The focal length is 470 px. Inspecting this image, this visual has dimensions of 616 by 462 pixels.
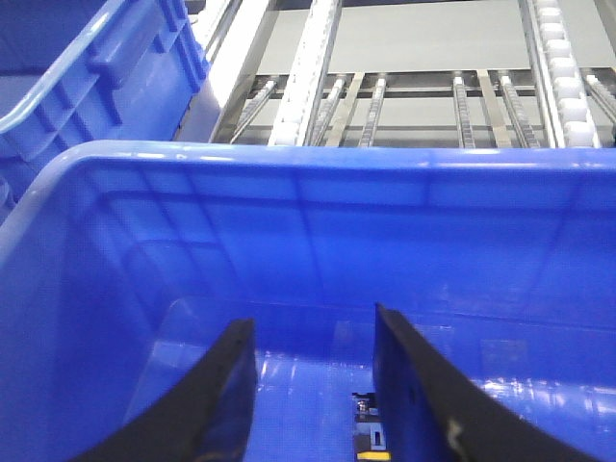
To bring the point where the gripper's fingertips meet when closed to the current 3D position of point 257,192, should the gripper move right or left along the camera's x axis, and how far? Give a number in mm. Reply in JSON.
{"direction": "left", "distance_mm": 31}

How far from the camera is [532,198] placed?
0.759ft

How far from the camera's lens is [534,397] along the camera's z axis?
29.9cm

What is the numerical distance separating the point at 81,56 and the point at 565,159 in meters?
0.332

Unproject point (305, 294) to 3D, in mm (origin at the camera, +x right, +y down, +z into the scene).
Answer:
(-4, 53, 344)

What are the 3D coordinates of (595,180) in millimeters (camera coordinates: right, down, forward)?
(129, -18, 216)

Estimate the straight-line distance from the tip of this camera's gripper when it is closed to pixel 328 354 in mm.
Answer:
227

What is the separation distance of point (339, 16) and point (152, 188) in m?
0.466

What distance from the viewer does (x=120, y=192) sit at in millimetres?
284

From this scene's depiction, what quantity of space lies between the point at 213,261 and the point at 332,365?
111 millimetres

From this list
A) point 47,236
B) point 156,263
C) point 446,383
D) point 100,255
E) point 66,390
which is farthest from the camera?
point 156,263

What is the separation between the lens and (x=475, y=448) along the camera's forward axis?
6.3 centimetres

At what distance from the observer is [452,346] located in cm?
32.4

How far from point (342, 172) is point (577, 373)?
0.207m

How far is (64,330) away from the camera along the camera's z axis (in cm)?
27.0

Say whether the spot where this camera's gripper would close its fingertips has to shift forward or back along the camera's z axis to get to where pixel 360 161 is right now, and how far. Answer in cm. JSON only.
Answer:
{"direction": "forward", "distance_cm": 11.8}

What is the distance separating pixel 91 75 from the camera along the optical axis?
36.9cm

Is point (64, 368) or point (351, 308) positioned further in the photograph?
point (351, 308)

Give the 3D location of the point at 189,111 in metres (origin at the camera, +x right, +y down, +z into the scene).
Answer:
(-0.140, -0.125, 0.539)

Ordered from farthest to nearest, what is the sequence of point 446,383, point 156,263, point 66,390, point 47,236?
1. point 156,263
2. point 66,390
3. point 47,236
4. point 446,383

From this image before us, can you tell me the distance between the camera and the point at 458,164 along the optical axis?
225 mm

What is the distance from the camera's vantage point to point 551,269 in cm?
27.2

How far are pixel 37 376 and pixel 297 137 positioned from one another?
30.6 centimetres

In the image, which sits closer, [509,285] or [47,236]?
[47,236]

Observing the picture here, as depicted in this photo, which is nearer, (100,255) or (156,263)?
(100,255)

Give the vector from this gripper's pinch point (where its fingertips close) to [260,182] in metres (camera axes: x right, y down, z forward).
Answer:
(-0.029, -0.053, 0.138)

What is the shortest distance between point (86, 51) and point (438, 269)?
0.986 feet
